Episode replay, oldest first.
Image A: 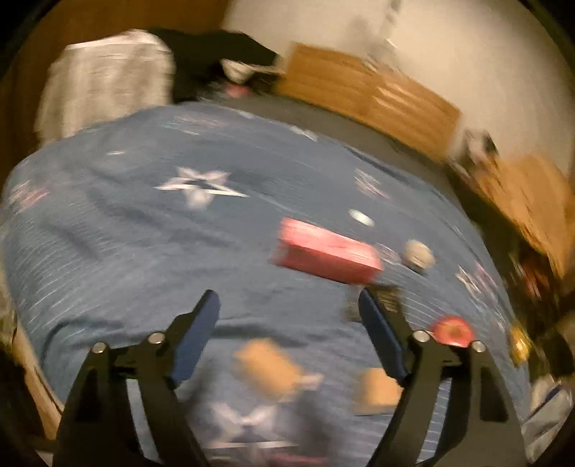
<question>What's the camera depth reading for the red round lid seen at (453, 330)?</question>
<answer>~20.1 centimeters</answer>
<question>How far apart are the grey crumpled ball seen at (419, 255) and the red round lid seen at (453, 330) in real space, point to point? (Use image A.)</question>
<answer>~17.3 centimeters</answer>
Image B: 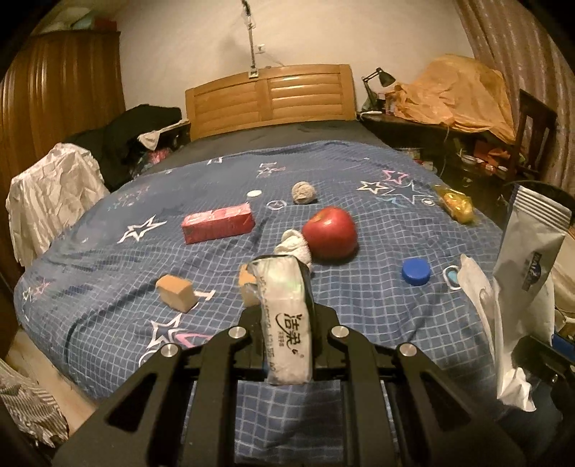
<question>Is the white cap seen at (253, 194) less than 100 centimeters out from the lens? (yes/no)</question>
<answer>yes</answer>
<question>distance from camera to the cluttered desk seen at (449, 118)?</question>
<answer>~98.1 centimeters</answer>
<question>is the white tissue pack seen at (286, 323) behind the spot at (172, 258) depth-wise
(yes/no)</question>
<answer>no</answer>
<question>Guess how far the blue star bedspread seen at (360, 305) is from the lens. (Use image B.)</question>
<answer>~23.2 centimeters</answer>
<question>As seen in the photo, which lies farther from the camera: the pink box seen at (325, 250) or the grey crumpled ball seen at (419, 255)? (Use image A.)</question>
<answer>the grey crumpled ball</answer>
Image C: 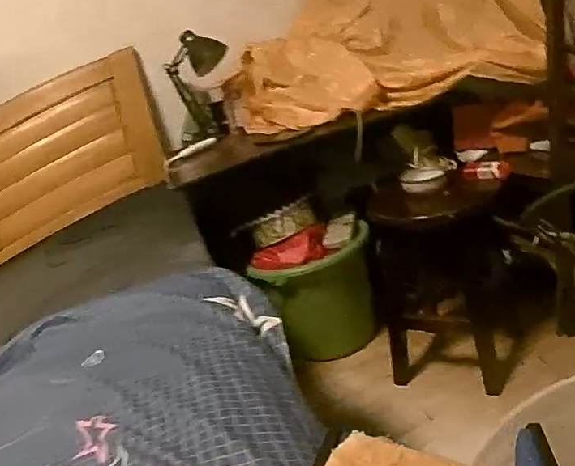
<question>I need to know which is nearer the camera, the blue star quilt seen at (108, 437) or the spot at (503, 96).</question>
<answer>the blue star quilt seen at (108, 437)</answer>
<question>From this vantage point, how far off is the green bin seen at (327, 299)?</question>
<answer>~124.7 centimeters</answer>
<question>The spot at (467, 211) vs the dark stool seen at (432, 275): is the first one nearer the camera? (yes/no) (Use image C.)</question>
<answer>yes</answer>
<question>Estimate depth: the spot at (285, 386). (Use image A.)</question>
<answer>~14.3 centimeters</answer>
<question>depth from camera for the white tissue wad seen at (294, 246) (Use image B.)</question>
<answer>~28.2 centimeters</answer>
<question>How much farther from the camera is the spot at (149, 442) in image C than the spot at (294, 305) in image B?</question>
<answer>33.2 centimeters</answer>
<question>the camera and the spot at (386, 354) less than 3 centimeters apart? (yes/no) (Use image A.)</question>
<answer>no</answer>
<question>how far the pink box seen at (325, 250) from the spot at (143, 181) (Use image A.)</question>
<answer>~33.4 centimeters</answer>
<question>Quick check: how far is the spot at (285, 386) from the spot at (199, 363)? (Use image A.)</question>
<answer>~7.8 centimeters</answer>
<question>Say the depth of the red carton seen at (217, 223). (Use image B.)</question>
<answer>~37.6 centimeters</answer>
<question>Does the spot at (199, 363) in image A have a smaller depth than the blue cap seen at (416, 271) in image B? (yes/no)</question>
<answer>yes</answer>
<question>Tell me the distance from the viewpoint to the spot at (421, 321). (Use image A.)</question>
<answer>~26.3 centimeters</answer>
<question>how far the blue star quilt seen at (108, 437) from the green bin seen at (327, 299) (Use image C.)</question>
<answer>~86.2 centimeters</answer>
